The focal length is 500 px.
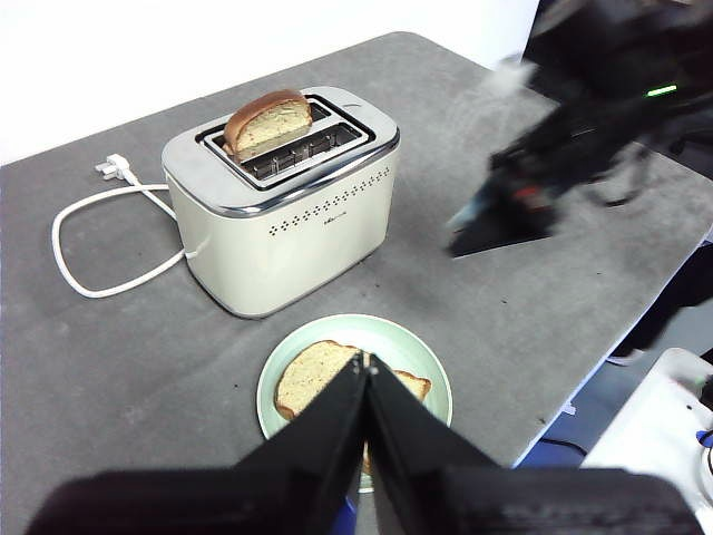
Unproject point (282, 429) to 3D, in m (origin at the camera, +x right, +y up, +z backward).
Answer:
(-0.015, -0.029, -0.090)

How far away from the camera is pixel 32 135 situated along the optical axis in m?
0.75

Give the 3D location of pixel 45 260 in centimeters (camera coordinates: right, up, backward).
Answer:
(-39.8, 1.0, -63.4)

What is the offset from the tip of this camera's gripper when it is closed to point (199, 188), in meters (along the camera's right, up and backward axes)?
(-0.157, 0.105, -0.357)

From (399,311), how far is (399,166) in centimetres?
29.6

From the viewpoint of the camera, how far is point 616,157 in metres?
0.39

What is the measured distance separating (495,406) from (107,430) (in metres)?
0.40

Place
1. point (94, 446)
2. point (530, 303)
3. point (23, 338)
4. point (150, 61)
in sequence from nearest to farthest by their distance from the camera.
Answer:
point (94, 446), point (23, 338), point (530, 303), point (150, 61)

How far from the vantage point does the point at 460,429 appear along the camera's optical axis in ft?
1.73

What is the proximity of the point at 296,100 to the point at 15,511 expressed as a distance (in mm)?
461

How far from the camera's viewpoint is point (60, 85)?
0.74 metres

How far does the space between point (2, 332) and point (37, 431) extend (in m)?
0.14

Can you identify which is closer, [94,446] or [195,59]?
[94,446]

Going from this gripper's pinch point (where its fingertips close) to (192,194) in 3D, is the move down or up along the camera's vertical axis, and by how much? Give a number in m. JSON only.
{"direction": "up", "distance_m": 0.100}

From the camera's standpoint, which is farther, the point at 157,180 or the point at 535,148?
the point at 157,180

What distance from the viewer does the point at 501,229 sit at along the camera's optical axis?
1.408ft

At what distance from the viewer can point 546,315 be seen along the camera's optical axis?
638 mm

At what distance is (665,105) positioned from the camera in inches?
14.17

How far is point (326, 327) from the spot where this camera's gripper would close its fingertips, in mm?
467

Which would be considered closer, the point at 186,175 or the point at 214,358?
the point at 186,175

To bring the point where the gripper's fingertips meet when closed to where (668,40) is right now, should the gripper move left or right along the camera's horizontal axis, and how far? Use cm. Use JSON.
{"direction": "right", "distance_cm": 20.7}

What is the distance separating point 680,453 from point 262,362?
0.45 m

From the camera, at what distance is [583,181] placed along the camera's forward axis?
0.40m

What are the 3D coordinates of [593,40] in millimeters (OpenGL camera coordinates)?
(155, 154, -344)

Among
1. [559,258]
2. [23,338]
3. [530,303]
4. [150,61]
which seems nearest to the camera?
[23,338]

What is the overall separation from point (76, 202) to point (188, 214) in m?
0.30

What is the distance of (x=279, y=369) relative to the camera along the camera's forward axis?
55.1 centimetres
